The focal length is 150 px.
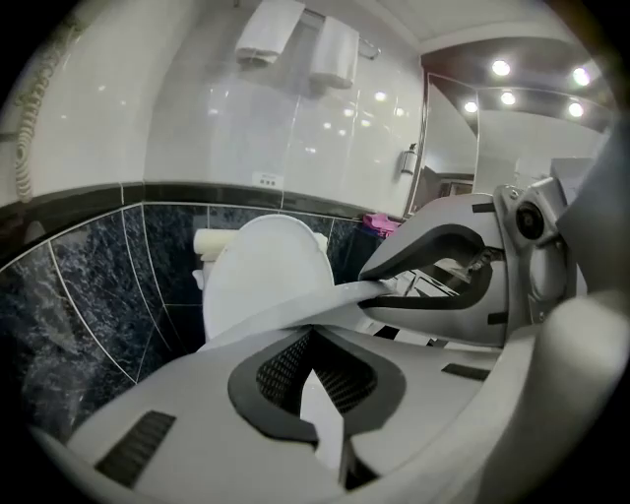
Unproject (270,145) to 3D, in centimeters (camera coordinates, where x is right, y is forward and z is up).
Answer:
(-13.1, 40.4, 33.2)

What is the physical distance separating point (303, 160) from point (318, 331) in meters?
0.52

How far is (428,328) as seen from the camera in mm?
70

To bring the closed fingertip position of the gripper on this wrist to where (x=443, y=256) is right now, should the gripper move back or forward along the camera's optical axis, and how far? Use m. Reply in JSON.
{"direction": "back", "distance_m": 0.020}

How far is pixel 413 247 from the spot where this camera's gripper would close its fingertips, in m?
0.08

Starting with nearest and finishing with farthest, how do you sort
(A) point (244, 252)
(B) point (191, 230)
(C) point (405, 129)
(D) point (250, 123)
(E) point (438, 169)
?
(A) point (244, 252)
(D) point (250, 123)
(B) point (191, 230)
(C) point (405, 129)
(E) point (438, 169)

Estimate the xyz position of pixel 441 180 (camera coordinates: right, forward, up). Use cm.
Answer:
(77.0, 66.8, 41.3)

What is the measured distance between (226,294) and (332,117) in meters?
0.66

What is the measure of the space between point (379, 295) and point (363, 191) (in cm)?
62.0

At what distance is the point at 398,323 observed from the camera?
8.4 cm

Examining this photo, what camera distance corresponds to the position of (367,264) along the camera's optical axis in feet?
0.37

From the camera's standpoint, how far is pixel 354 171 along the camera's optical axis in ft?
1.84

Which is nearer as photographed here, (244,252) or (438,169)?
(244,252)

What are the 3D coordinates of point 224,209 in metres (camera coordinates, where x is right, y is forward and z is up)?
(-0.279, 0.429, 0.131)

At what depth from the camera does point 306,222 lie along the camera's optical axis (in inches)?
22.32

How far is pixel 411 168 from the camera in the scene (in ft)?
1.96

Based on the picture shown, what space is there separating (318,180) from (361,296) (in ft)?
1.67

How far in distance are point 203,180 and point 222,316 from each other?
1.289 feet

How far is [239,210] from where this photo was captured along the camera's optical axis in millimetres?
450

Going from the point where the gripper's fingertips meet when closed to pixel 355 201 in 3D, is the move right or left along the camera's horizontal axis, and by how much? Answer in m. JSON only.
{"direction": "right", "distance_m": 0.185}

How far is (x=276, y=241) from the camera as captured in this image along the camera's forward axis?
345 millimetres

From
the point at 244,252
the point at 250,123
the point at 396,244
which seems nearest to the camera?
the point at 396,244

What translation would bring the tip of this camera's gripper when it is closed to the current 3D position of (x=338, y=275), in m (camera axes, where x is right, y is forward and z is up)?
(0.128, 0.644, -0.077)

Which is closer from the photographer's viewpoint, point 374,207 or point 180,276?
point 180,276

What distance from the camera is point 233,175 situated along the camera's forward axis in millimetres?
401

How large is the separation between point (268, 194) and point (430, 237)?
18.88 inches

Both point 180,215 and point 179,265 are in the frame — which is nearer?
point 180,215
